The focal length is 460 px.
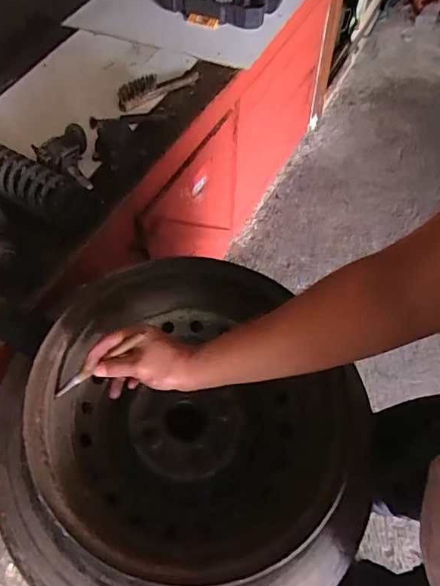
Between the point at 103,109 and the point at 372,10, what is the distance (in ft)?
5.511

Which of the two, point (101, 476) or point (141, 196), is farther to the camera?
point (141, 196)

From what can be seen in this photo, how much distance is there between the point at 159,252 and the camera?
44.07 inches

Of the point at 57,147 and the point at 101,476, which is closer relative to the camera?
the point at 101,476

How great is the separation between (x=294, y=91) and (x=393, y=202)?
55.0 centimetres

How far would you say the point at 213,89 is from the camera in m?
1.086

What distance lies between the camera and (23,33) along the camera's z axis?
1154 millimetres

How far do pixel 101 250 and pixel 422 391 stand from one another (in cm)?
96.0

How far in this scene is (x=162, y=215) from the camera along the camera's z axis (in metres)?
1.066

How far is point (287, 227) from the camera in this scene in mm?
1705

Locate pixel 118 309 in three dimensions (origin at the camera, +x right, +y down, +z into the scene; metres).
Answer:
(-0.147, 0.023, 0.650)

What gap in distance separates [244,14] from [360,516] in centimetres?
113.9

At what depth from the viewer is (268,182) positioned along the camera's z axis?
1.842 metres

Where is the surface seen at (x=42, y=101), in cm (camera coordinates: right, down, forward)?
(-42.3, -45.5, 106.4)

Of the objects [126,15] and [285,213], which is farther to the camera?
[285,213]

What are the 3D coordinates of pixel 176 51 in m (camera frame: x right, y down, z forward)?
(-0.112, -0.596, 1.137)

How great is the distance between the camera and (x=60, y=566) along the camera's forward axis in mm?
578

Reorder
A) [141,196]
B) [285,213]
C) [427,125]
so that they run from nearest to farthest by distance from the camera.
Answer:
[141,196]
[285,213]
[427,125]

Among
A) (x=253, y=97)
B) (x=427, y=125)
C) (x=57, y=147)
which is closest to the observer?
(x=57, y=147)

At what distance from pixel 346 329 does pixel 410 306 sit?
0.057 m

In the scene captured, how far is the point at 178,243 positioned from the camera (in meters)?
1.183

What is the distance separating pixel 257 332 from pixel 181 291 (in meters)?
0.208

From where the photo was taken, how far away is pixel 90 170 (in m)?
0.920
